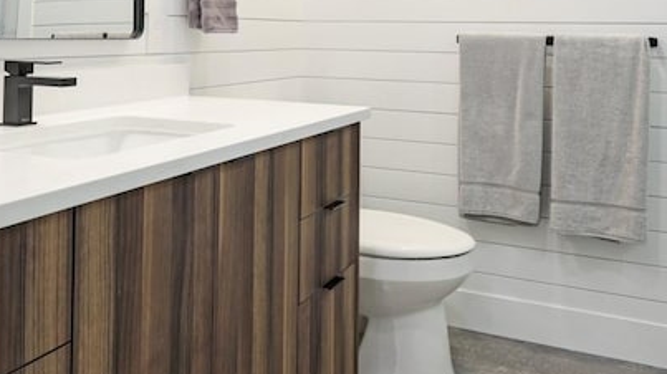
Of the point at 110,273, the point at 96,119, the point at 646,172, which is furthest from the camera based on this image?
the point at 646,172

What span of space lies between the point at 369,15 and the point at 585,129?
3.03ft

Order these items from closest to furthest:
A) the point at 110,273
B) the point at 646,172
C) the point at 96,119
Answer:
1. the point at 110,273
2. the point at 96,119
3. the point at 646,172

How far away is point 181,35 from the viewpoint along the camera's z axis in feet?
7.27

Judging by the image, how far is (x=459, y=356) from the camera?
2.60 meters

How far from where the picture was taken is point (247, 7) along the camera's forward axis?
8.40 ft

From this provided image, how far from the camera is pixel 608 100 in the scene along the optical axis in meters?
2.42

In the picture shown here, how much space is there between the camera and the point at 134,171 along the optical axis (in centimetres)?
103

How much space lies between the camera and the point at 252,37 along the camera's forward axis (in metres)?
2.60

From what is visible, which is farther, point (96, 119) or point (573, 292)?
point (573, 292)

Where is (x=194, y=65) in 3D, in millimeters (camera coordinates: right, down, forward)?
(-435, -381, 2295)

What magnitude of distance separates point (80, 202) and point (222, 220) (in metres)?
0.36

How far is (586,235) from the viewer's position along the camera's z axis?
2509mm

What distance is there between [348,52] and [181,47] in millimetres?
859

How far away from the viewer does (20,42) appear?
5.39 feet

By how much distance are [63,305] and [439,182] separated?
2025mm

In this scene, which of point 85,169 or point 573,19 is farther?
point 573,19

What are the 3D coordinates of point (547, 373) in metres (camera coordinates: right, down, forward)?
(0.71, 0.62, 2.48)

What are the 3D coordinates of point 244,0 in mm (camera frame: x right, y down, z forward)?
(-308, -642, 2530)

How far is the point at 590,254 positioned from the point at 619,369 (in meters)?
0.40

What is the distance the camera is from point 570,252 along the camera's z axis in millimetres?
2638

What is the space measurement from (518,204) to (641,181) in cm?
41

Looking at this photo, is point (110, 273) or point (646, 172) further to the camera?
point (646, 172)
